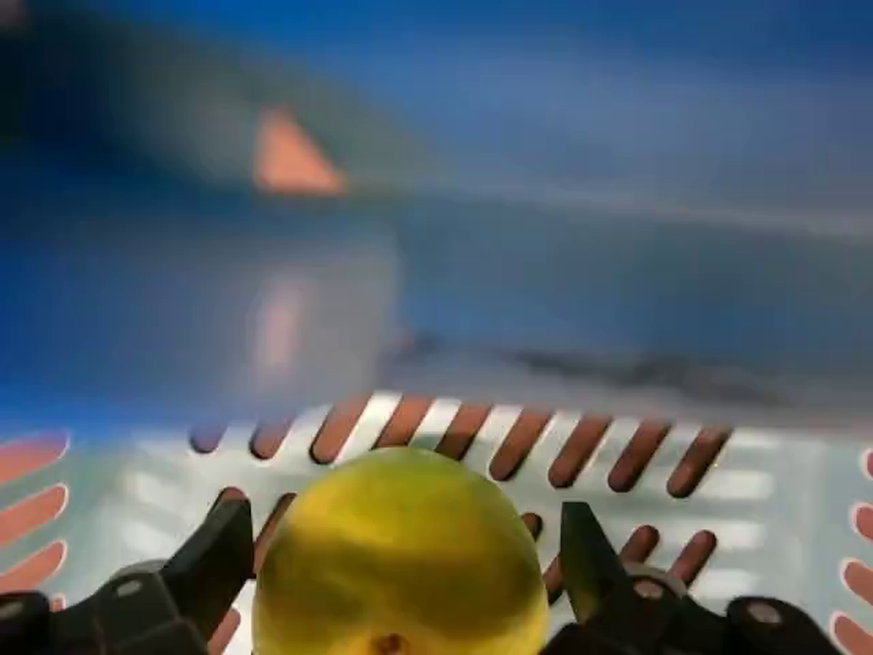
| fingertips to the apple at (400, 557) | 31 mm |
